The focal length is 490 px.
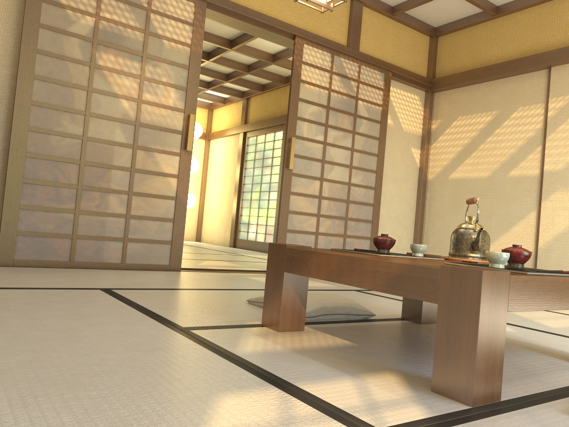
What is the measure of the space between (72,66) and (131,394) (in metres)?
3.06

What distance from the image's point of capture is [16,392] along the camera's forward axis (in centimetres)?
108

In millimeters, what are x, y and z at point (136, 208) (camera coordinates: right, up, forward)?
(-1152, 41, 3834)

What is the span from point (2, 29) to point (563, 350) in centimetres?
385

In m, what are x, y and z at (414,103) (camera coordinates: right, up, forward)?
(1.53, 1.30, 5.82)

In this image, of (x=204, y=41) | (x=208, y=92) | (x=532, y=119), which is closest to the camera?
(x=532, y=119)

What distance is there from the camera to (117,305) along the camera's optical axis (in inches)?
87.9

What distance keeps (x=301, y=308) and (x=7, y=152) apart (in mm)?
2550

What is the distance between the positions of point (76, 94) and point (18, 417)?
121 inches

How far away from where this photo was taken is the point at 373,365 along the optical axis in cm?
159

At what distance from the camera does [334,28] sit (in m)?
5.09

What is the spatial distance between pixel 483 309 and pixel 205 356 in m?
0.82

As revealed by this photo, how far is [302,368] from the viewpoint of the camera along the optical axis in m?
1.47

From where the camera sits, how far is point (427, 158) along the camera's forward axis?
5.87m

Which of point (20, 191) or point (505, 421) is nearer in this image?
point (505, 421)

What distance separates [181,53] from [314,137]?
1.51m

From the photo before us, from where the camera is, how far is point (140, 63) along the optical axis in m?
3.82

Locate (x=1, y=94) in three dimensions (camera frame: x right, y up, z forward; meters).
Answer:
(-1.94, 0.81, 3.38)

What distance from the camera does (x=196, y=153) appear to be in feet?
34.9

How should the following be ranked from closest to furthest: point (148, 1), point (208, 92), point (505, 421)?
point (505, 421)
point (148, 1)
point (208, 92)

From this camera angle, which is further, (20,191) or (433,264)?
(20,191)

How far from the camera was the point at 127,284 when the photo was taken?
9.70 feet

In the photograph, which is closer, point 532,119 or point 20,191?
point 20,191
